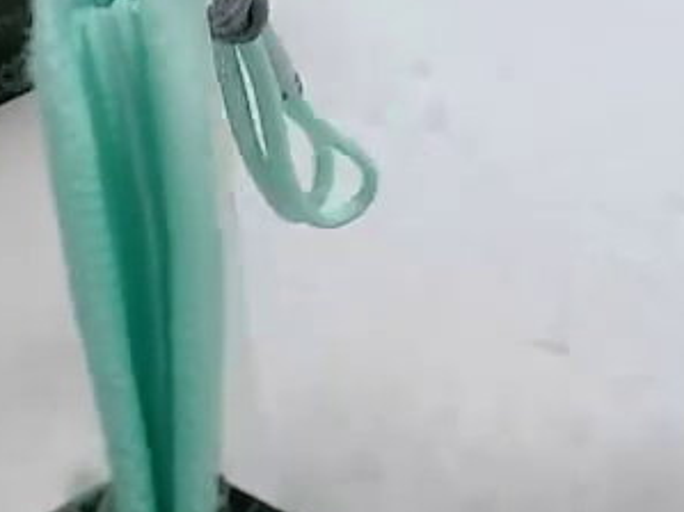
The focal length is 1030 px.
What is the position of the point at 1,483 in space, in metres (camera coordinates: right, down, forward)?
(-0.122, 0.082, 0.357)

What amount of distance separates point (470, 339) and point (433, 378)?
0.021 meters

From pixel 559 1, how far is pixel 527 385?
0.228m

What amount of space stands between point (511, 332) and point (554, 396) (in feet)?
0.103

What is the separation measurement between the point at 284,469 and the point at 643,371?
123mm

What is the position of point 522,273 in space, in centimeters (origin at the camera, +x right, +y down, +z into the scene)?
(6.6, 0.7, 39.5)

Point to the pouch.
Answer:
[138,211]

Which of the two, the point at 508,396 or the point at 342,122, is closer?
the point at 508,396

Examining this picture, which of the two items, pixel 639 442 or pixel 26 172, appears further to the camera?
pixel 26 172

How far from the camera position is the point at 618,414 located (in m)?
0.346

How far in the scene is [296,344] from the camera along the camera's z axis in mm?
385

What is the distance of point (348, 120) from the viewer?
475 mm

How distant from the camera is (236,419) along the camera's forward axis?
14.29 inches

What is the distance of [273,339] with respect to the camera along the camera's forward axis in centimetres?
38.8

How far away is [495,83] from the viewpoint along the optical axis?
0.476 metres

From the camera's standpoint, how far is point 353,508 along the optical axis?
33.2 centimetres

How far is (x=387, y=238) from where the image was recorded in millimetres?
418
